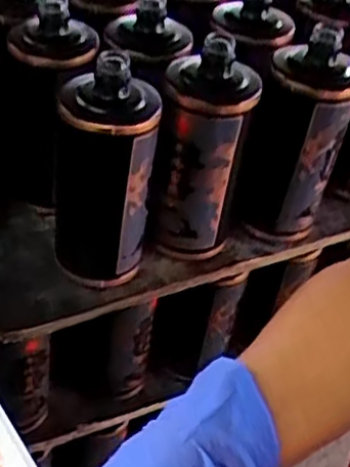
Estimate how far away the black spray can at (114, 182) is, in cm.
58.7
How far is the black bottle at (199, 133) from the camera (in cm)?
61.9
